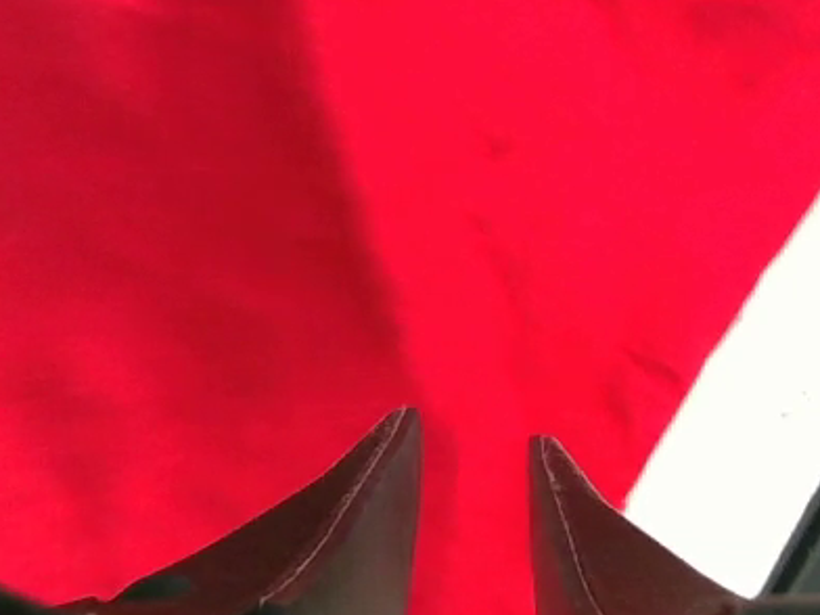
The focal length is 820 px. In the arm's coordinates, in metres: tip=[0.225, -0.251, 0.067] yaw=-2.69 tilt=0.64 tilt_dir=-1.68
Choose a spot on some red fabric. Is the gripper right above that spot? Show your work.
Red fabric: pixel (233, 147)
Spot straight below the gripper: (394, 367)
Offset right in the picture ≈ -0.031 m
Offset up in the picture ≈ 0.051 m
Picture right, in the arm's axes = (cos(yaw), sin(yaw)) = (cos(-2.69), sin(-2.69)) = (-0.900, -0.436)
Picture up, in the arm's axes = (-sin(yaw), cos(yaw)) = (0.436, -0.900)
Move = offset right × picture right + offset up × picture up = -0.031 × (-0.900, -0.436) + 0.051 × (0.436, -0.900) = (0.050, -0.032) m
Goal = tip + move = (0.225, -0.251) + (0.050, -0.032) = (0.275, -0.283) m
Distance to move = √(0.050² + (-0.032)²) = 0.059 m
Lined up (within 0.02 m)? 0.059 ≥ 0.02, so no
